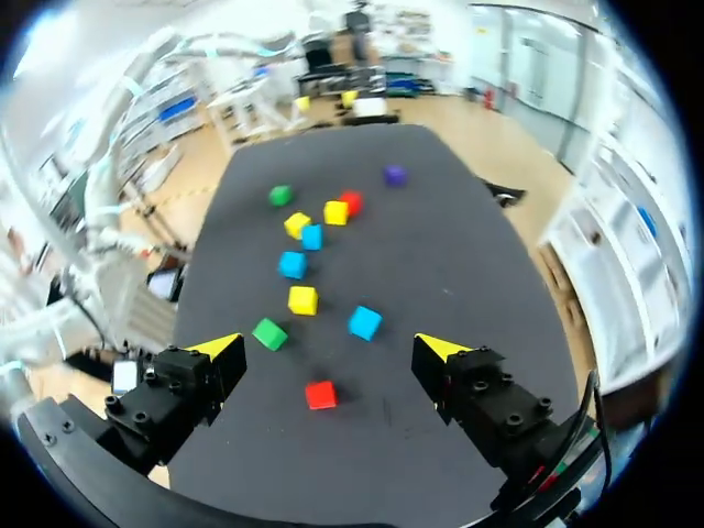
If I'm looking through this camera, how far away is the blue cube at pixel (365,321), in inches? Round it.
11 inches

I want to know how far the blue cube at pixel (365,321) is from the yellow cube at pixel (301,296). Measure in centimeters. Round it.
9 centimeters

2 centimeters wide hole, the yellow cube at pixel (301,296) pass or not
nope

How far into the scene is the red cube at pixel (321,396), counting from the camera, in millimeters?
231 millimeters

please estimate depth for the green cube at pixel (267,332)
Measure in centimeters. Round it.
28 centimeters

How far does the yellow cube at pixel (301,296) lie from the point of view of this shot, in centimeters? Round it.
31 centimeters

